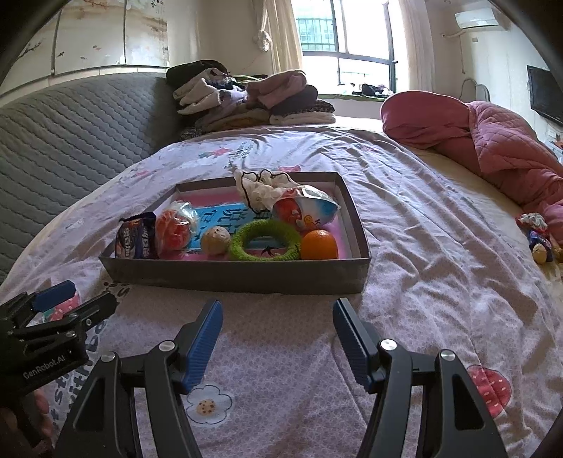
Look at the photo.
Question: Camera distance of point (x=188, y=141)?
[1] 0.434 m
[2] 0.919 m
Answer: 2

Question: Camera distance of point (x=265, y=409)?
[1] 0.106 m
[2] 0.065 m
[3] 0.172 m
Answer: 1

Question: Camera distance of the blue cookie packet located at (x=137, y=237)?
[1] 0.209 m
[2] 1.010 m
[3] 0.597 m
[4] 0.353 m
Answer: 1

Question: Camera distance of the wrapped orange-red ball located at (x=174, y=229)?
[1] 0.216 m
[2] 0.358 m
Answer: 1

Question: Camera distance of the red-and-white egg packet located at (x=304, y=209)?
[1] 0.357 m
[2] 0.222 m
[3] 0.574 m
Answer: 2

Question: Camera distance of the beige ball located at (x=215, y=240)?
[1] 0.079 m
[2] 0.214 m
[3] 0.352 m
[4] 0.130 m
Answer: 2

